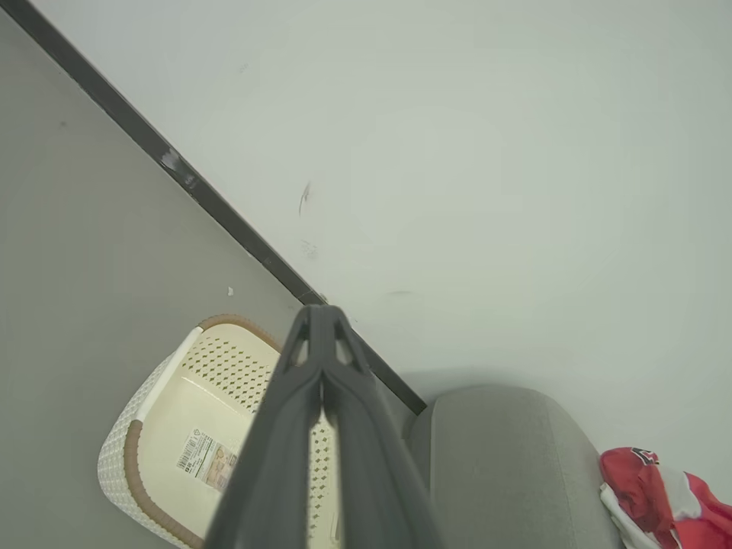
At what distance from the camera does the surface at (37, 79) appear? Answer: 488 millimetres.
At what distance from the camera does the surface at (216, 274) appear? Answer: 622 millimetres.
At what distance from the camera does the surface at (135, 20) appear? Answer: 483 millimetres.
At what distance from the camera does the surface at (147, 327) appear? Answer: 488 millimetres.
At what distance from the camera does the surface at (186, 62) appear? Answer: 512 millimetres.
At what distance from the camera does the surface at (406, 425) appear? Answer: 870 millimetres.
